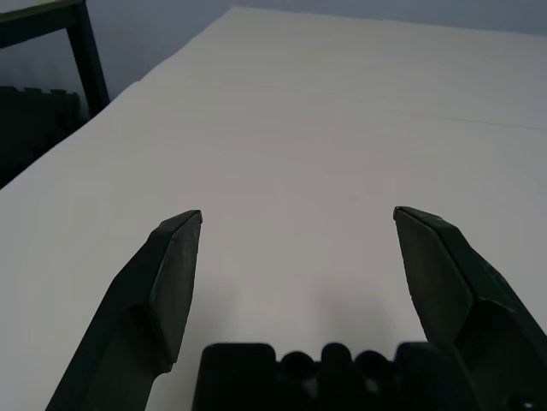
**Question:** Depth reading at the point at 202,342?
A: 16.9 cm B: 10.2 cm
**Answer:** A: 16.9 cm

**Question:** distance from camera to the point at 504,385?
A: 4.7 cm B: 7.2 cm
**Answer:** B: 7.2 cm

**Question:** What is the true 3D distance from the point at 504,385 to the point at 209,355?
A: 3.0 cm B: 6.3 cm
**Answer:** B: 6.3 cm

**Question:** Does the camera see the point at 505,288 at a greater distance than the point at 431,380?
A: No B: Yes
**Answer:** B: Yes

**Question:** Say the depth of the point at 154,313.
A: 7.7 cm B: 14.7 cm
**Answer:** A: 7.7 cm

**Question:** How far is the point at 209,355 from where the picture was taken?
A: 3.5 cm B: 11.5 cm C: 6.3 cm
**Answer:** C: 6.3 cm

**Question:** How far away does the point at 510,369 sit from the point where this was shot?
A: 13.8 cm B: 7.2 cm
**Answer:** B: 7.2 cm

